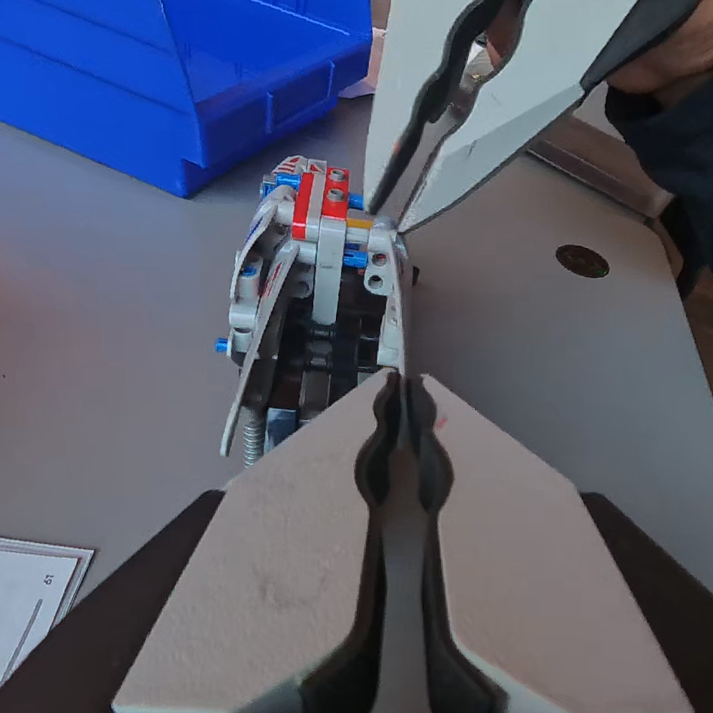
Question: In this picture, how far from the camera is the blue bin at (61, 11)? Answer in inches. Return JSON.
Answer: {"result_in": 12.6}

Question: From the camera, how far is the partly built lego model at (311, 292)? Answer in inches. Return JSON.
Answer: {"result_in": 7.6}

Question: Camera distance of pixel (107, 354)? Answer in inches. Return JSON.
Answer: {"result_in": 10.5}

